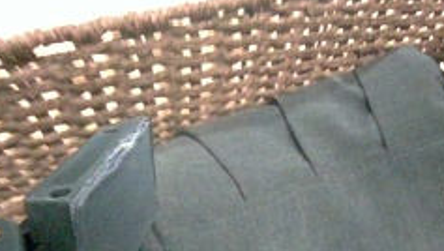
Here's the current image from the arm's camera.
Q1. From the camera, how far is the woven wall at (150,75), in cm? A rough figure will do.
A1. 21 centimeters

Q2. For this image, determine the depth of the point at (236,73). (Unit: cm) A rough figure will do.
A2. 23 centimeters

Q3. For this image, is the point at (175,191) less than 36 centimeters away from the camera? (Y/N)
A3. Y

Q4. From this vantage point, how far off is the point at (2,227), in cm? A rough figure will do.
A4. 7 centimeters

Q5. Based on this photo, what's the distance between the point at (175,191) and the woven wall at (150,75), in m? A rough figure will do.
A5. 0.06 meters

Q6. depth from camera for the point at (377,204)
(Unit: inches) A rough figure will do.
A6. 8 inches

